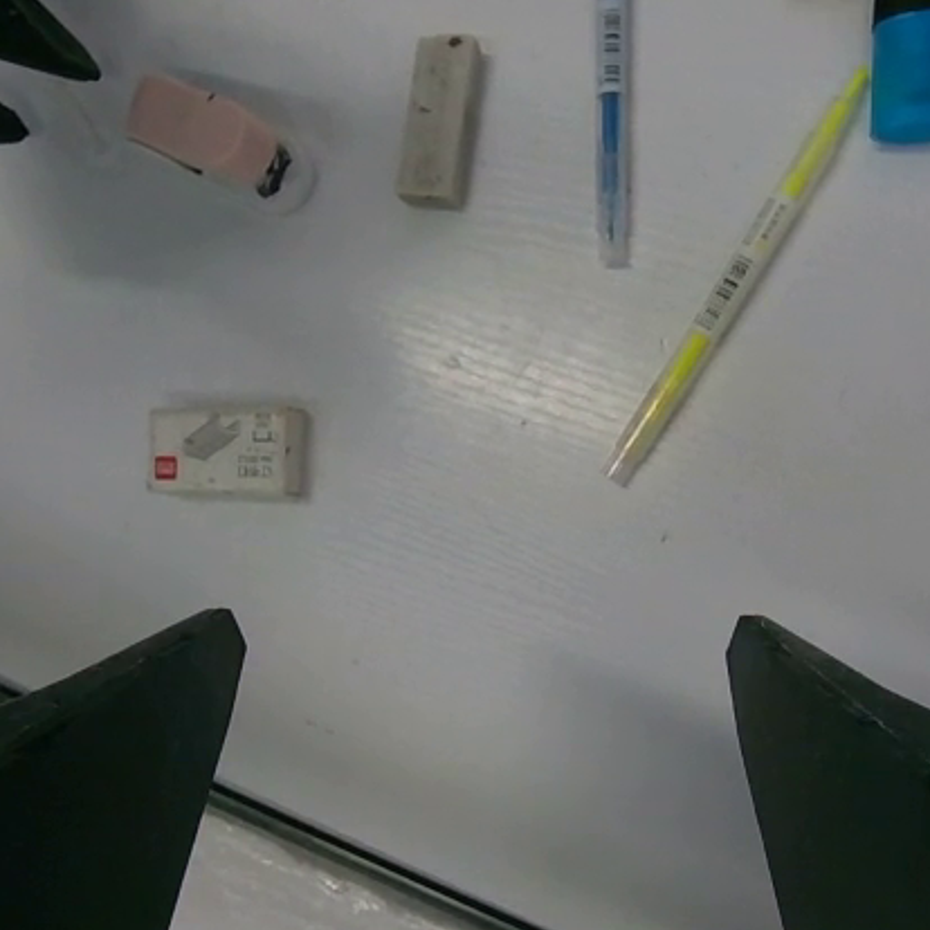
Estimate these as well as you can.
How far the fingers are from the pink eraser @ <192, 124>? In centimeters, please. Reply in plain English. That's about 22.3 cm.
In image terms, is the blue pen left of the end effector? No
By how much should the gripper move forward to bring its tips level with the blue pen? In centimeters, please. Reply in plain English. Looks like 21.2 cm.
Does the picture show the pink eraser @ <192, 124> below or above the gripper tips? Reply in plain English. In the picture, the pink eraser @ <192, 124> is above the gripper tips.
